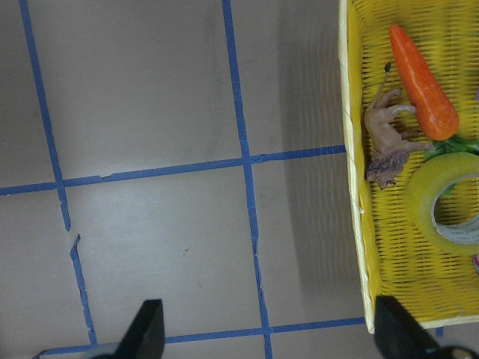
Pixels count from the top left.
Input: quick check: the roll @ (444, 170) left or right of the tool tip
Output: right
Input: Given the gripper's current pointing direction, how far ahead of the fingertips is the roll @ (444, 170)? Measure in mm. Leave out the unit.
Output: 226
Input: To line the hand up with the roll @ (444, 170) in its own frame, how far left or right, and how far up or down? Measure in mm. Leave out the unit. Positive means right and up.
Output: [210, 43]
